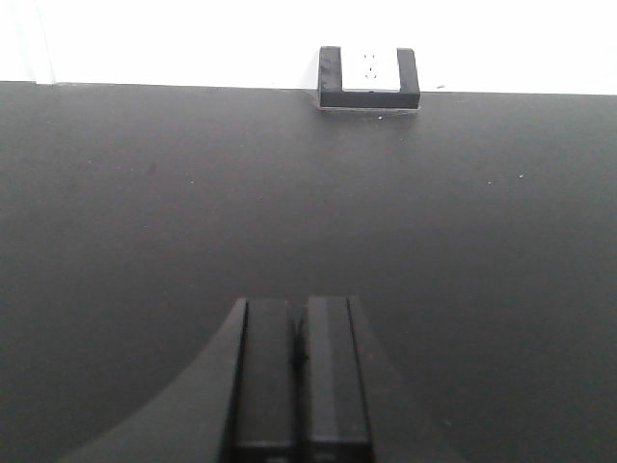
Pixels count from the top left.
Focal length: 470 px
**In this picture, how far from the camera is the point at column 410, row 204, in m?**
0.47m.

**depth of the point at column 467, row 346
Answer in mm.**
306mm.

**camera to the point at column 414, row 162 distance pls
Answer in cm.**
56cm.

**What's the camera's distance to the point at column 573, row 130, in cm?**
65cm.

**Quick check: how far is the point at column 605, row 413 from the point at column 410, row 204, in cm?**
24cm.

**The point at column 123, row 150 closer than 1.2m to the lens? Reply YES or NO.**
YES.

